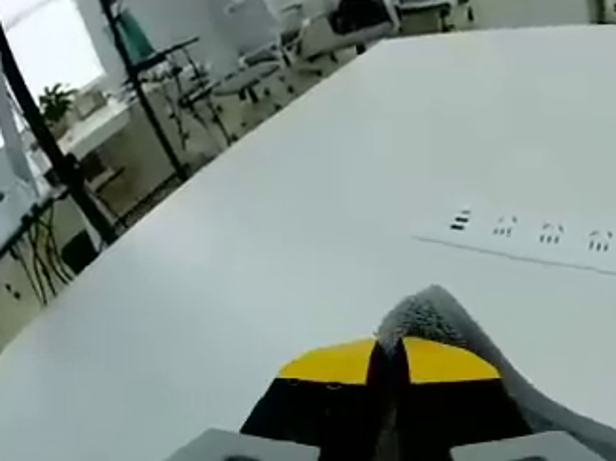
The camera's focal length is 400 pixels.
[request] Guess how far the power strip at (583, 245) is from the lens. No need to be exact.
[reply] 10 in
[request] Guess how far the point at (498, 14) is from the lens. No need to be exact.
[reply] 81 in
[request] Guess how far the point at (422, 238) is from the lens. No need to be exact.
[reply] 14 in
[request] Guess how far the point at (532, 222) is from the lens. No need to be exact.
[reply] 12 in
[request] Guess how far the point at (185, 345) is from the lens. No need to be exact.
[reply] 14 in
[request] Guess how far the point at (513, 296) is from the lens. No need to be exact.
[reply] 10 in
